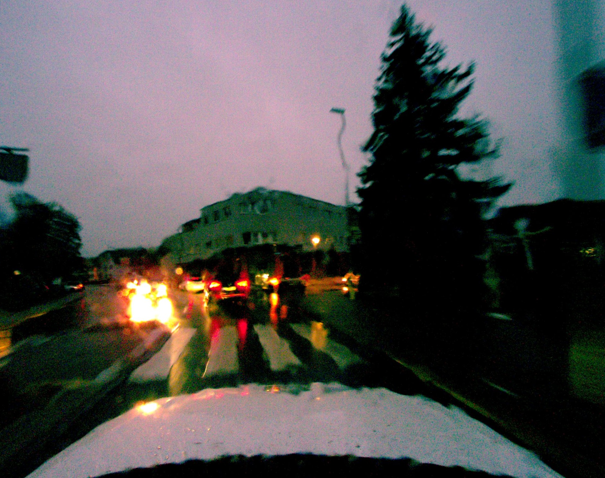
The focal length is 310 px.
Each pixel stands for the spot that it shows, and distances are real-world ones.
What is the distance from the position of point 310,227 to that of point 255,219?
8500mm

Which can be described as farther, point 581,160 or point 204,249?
point 204,249

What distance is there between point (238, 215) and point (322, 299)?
75.4ft

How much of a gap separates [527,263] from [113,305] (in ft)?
112

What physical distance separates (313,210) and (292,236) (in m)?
6.26

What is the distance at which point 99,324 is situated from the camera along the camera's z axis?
816 centimetres

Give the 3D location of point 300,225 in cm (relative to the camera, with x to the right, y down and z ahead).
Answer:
(-41, -156, 3804)

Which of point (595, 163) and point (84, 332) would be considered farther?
point (84, 332)

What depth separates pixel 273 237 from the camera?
34656mm

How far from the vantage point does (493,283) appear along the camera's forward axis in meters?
9.11

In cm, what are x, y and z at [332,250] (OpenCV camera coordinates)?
(392, 163, 4205)

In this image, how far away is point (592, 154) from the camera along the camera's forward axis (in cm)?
337

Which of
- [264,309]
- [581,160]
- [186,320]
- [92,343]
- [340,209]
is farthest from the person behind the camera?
[340,209]

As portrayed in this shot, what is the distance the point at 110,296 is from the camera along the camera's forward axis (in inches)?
326

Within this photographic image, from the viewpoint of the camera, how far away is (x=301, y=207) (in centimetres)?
3901

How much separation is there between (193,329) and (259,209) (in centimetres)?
2750

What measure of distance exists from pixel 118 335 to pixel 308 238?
3264 centimetres

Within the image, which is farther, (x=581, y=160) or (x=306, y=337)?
(x=306, y=337)

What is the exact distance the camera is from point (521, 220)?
2009 centimetres

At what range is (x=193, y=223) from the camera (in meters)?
48.0

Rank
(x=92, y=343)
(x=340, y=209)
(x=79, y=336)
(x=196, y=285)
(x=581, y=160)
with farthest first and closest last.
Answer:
(x=340, y=209)
(x=196, y=285)
(x=79, y=336)
(x=92, y=343)
(x=581, y=160)

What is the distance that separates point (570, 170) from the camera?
3276 millimetres

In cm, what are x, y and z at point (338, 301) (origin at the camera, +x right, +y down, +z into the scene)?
(146, 259, 1264)
